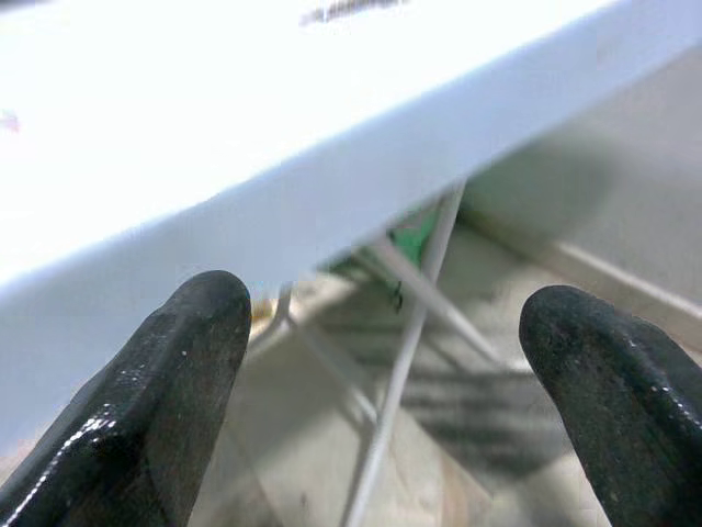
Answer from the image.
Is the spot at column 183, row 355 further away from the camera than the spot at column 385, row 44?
no
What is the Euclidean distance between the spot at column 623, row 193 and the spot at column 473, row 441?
548 mm
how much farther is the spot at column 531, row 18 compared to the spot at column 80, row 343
78 mm
